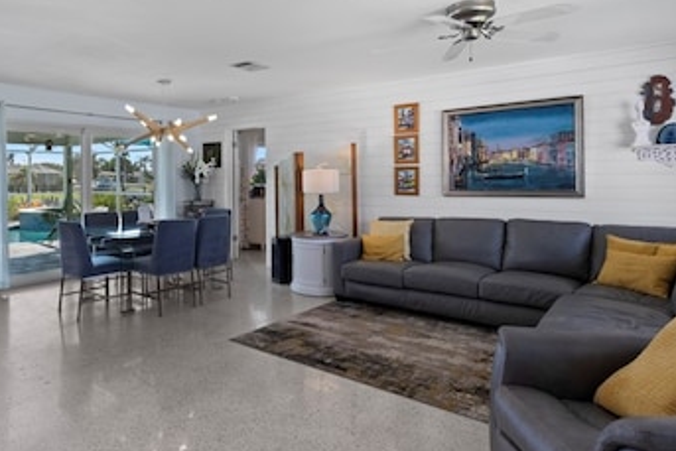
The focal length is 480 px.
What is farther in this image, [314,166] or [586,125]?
[314,166]

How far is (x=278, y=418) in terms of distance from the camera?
105 inches

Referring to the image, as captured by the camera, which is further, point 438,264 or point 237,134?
point 237,134

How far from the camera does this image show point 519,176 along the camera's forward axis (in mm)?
5295

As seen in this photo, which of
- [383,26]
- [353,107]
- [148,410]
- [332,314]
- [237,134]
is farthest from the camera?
[237,134]

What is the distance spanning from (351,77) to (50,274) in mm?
4635

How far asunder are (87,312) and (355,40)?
11.7 feet

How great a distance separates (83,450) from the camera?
2.18m

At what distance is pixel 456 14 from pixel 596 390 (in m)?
2.35

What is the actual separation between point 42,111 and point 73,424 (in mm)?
4552

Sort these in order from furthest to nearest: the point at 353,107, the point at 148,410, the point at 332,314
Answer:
the point at 353,107
the point at 332,314
the point at 148,410

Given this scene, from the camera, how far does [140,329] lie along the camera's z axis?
13.0ft

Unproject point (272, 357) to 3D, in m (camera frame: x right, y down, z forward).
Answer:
(-0.51, 0.95, 3.55)

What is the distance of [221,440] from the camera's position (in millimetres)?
2387

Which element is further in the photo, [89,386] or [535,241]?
[535,241]

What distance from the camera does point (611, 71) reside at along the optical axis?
4821 millimetres

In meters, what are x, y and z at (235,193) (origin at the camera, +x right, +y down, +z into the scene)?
(-1.68, -0.52, 7.44)

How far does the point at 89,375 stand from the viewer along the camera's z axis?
2.99 metres

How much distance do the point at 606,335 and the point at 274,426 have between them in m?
1.56

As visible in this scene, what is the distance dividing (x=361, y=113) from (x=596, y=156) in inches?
96.2

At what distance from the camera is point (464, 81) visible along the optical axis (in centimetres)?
542

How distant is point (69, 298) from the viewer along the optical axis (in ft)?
16.1

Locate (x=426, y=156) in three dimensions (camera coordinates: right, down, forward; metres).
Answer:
(0.93, -0.82, 5.73)
